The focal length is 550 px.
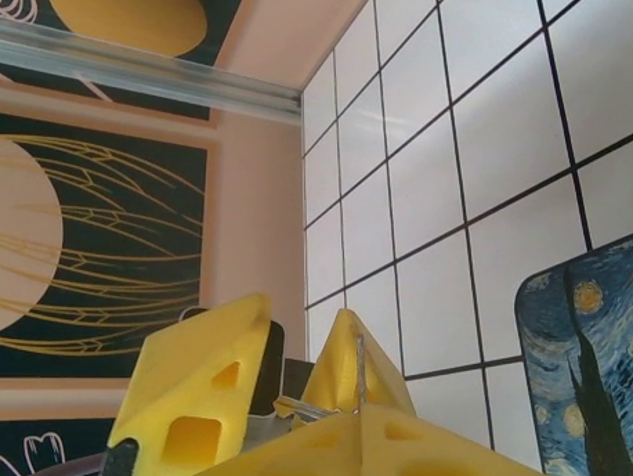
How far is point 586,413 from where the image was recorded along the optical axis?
0.645 feet

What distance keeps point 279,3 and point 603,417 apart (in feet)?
1.942

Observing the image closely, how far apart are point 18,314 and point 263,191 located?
0.334 m

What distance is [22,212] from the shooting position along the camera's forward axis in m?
0.647

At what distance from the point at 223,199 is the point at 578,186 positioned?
52.6 centimetres

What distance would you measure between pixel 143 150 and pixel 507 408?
1.865 feet

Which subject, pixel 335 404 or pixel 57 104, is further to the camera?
pixel 57 104

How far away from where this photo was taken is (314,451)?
2.96 inches

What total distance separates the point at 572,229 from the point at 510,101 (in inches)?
4.18

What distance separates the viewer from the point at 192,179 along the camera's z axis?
74.1 centimetres

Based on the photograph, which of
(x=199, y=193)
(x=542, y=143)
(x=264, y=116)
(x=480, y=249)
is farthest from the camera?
(x=264, y=116)

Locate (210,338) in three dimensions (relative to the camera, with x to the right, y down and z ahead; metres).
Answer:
(-0.022, 0.021, 0.118)

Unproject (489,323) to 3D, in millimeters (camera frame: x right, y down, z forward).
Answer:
(116, 57, 357)

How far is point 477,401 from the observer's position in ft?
1.183

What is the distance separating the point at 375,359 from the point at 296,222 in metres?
0.597

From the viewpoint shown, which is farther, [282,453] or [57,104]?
[57,104]

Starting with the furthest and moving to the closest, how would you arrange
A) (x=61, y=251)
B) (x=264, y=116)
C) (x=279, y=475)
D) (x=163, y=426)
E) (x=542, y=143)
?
(x=264, y=116) > (x=61, y=251) > (x=542, y=143) > (x=163, y=426) > (x=279, y=475)

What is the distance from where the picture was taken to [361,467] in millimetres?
70

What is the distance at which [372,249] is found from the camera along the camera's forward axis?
0.519 meters

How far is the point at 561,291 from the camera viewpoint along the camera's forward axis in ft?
0.698

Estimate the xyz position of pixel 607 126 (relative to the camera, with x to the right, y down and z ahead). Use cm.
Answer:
(15.9, -6.1, 28.7)

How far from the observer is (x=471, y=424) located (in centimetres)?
36.3

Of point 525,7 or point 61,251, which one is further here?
point 61,251
